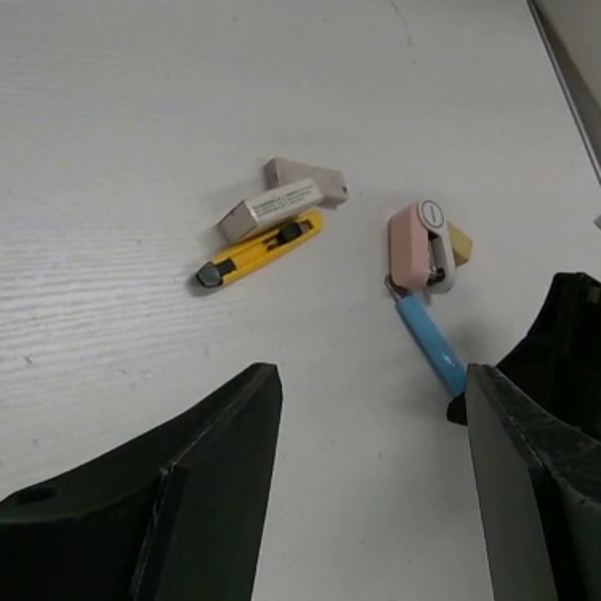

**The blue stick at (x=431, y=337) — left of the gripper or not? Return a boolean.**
False

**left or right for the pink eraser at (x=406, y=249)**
Right.

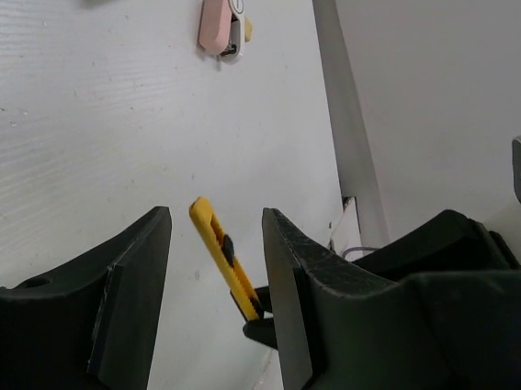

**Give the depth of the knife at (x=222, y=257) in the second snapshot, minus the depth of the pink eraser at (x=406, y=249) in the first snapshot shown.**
-25.4 cm.

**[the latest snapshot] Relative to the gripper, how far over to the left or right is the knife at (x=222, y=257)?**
Right: 0.3 cm.

